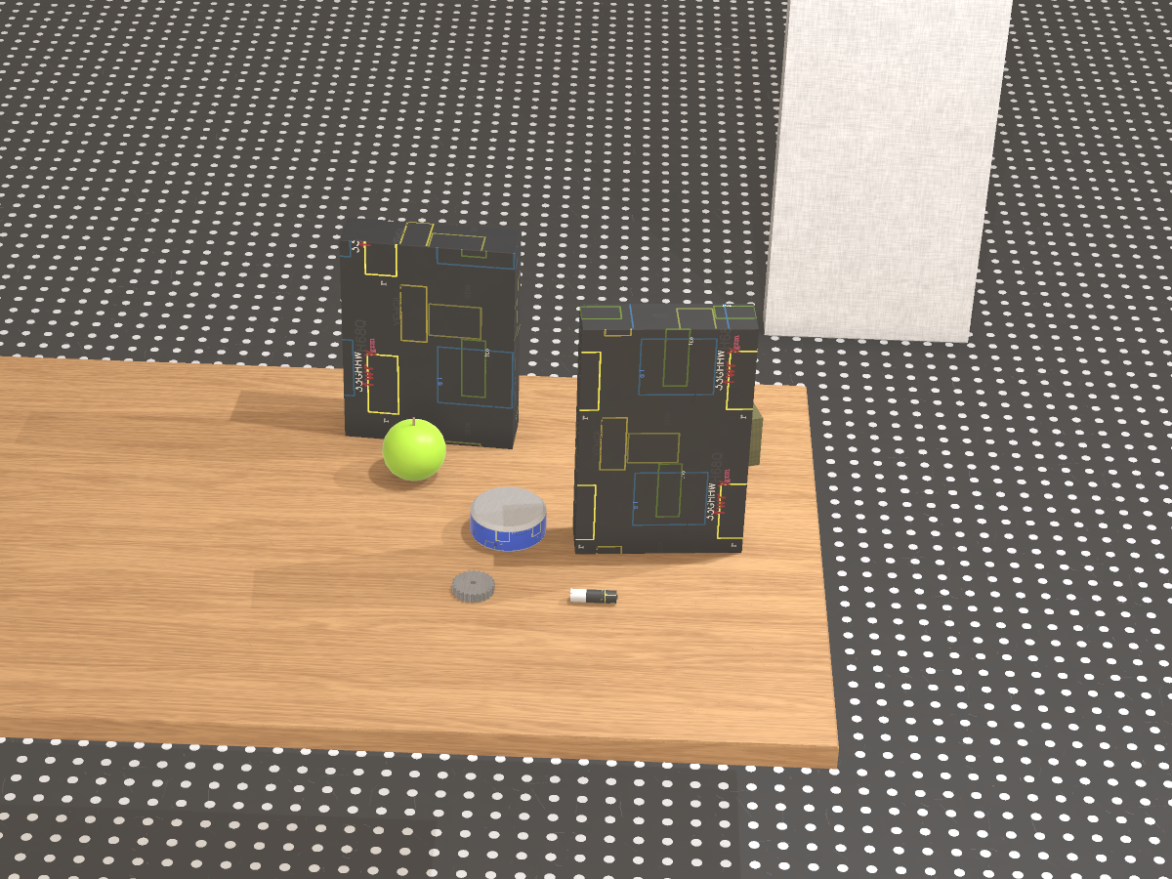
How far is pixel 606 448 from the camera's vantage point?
2699mm

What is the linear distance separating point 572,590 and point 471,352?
0.340 m

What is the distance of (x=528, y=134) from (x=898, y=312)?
1.062m

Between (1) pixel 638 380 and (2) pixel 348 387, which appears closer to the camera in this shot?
(1) pixel 638 380

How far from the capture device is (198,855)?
342.3 cm

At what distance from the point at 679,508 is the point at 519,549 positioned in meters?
0.183

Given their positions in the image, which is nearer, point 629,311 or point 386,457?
point 629,311

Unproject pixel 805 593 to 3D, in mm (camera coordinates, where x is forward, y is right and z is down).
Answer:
(2727, 238, 167)

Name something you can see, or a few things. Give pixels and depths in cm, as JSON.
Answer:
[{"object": "battery", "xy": [594, 596], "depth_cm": 269.3}, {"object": "box", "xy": [663, 427], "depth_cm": 268.8}]

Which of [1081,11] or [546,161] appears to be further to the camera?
[1081,11]

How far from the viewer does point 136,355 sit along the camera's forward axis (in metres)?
4.494

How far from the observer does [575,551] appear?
9.095ft

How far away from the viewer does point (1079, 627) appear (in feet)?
12.808

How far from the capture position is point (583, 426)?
2681 millimetres

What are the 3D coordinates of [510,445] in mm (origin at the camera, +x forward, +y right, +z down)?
(2942, -89, 7)

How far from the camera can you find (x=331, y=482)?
287.8cm

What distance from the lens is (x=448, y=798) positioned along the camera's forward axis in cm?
353.3

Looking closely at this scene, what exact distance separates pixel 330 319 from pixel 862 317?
3.203 ft
